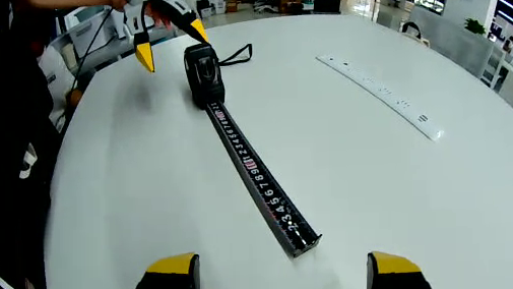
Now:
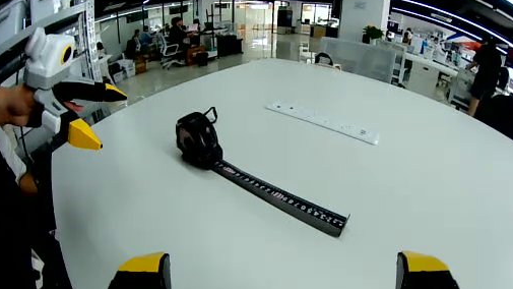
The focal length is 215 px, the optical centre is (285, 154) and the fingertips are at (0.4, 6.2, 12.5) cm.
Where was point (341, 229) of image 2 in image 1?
[301, 250]
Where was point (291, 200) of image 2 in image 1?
[260, 177]
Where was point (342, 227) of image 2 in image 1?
[306, 247]
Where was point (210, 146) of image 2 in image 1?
[208, 81]
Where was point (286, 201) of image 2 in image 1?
[254, 177]
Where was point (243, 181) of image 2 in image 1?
[225, 132]
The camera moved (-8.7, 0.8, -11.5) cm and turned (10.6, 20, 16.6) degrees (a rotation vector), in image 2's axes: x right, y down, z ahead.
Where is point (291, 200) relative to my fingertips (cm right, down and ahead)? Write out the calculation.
In image 1: (260, 177)
Lens distortion: small
Without the rotation = (260, 177) rotated by (-10.6, -20, -16.6) degrees = (191, 242)
Disparity in x = 191 - 291 = -100 px
Pixels from centre = 191 - 285 = -94 px
Depth = (focal length * move right - pixels from centre * move ahead) / disparity = (215 * (-8.7) - (-94) * (-11.5)) / (-100) = (-1870.5 - 1081) / (-100) = -2951.5 / (-100) = 29.5 cm
Right of the camera: about 0.8 cm
Down from the camera: about 6.5 cm
From the fingertips = (right, down, depth) - fingertips = (0.8, 6.5, 29.5) - (0.4, 6.2, 12.5) = (0.4, 0.3, 17.0) cm
Between the fingers? no
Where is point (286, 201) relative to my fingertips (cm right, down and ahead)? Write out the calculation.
In image 1: (254, 177)
Lens distortion: small
Without the rotation = (254, 177) rotated by (-10.6, -20, -16.6) degrees = (183, 245)
Disparity in x = 183 - 286 = -103 px
Pixels from centre = 183 - 285 = -102 px
Depth = (focal length * move right - pixels from centre * move ahead) / disparity = (215 * (-8.7) - (-102) * (-11.5)) / (-103) = (-1870.5 - 1173) / (-103) = -3043.5 / (-103) = 29.5 cm
Right of the camera: about 0.3 cm
Down from the camera: about 6.7 cm
From the fingertips = (right, down, depth) - fingertips = (0.3, 6.7, 29.5) - (0.4, 6.2, 12.5) = (-0.1, 0.5, 17.0) cm
Between the fingers? no
